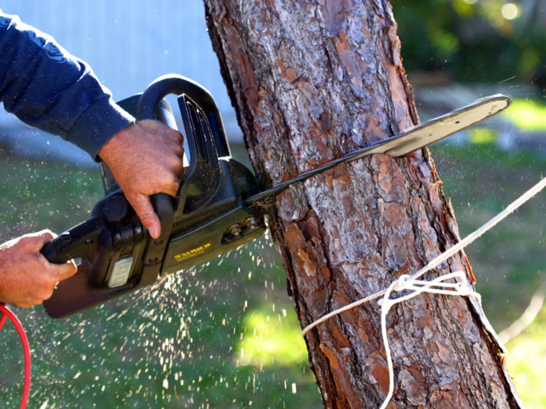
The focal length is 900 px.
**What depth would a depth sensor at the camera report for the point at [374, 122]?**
Roughly 1.052 m.

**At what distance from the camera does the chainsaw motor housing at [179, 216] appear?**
Roughly 1.129 m.

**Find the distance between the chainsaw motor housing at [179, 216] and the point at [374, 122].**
Roughly 0.273 m.

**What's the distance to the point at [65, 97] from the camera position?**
Roughly 1.135 m.

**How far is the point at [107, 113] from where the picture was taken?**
Roughly 1.128 m.

